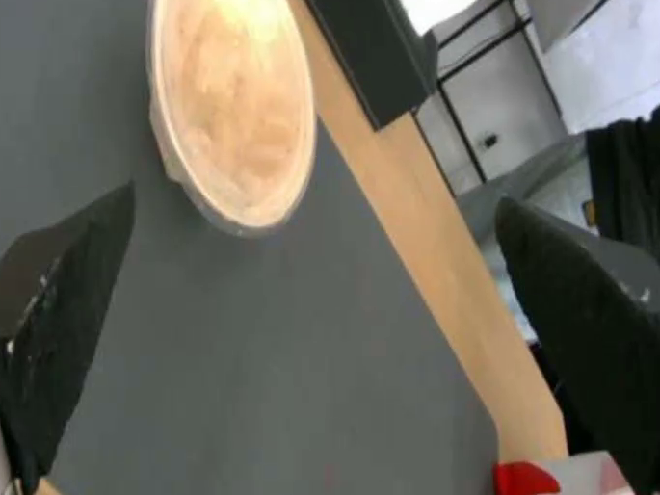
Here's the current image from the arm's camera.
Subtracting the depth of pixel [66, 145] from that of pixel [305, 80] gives 12.3 centimeters.
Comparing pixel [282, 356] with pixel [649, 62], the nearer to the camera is pixel [282, 356].
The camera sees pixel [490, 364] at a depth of 78.0 centimeters.
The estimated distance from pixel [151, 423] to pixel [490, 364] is 61.9 centimeters.
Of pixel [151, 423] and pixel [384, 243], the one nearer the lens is pixel [151, 423].
